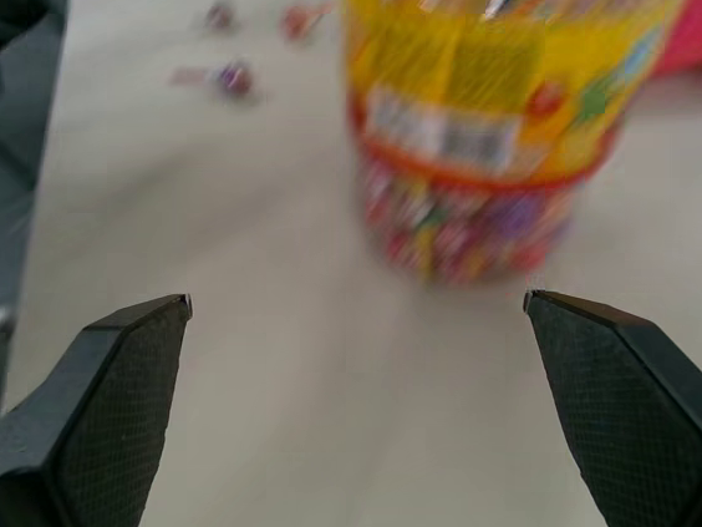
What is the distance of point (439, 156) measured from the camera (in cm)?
22.2

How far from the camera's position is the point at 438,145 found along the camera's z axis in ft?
0.715

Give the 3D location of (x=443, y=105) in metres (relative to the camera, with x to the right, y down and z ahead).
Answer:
(0.037, -0.064, 0.201)

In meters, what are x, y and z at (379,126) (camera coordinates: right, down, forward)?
(0.013, -0.064, 0.230)

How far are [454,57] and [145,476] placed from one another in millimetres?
171

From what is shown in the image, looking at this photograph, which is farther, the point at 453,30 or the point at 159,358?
the point at 453,30

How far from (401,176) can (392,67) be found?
57 millimetres

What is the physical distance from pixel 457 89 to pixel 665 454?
6.31 inches

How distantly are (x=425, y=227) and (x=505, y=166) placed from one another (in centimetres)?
5.8

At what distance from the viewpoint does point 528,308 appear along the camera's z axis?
0.101 m

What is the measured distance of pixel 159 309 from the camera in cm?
8.6

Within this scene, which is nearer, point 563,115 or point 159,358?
point 159,358

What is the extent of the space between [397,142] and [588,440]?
172 mm

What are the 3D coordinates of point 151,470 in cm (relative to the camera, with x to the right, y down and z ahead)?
(-3.2, 3.3, 7.7)

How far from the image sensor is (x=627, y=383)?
7.0 centimetres

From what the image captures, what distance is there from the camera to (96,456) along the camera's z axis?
0.201 feet

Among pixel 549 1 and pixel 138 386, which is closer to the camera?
pixel 138 386

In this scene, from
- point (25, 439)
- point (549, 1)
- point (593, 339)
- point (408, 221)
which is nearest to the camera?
point (25, 439)

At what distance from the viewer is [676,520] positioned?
0.061 metres

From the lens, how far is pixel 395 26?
188 millimetres

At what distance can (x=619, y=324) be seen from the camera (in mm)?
75

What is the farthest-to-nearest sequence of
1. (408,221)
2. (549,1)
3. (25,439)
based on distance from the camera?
(408,221) > (549,1) > (25,439)

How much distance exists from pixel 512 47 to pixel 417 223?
105 mm
